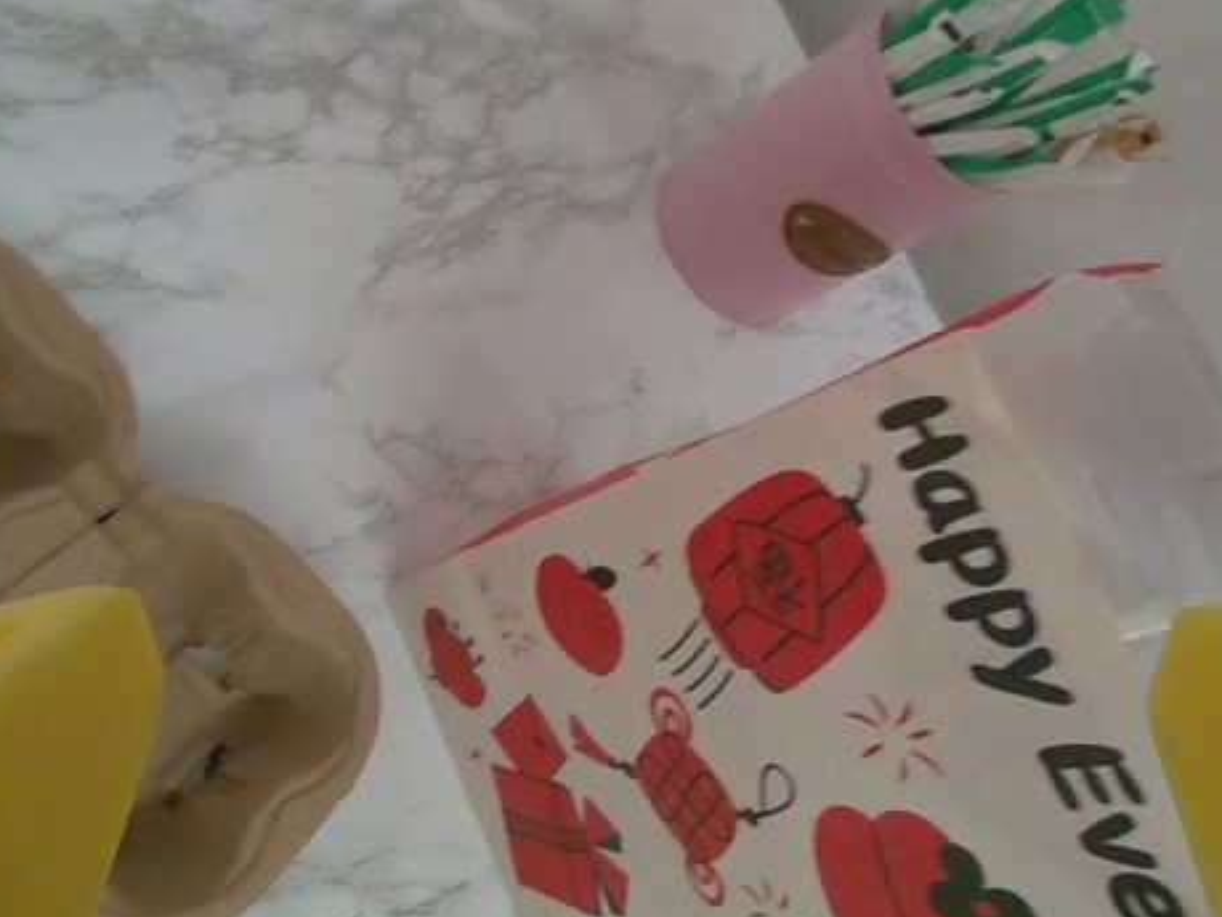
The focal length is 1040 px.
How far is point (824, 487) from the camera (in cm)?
23.1
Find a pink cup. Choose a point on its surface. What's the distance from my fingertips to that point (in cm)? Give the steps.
Where the fingertips would meet: pixel (657, 652), depth ≈ 9.5 cm
Pink cup: pixel (806, 192), depth ≈ 48.5 cm
Forward = object depth - fingertip depth = 48.5 - 9.5 = 39.0 cm
Right of the fingertips ≈ 7.3 cm
Down from the fingertips ≈ -9.3 cm
Straight-line distance = √(forward² + right² + down²) = √(39.0² + 7.3² + (-9.3)²) = 40.8 cm
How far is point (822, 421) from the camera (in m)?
0.228
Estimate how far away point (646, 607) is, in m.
0.283
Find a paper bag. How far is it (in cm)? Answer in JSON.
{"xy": [790, 692], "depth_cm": 25.1}
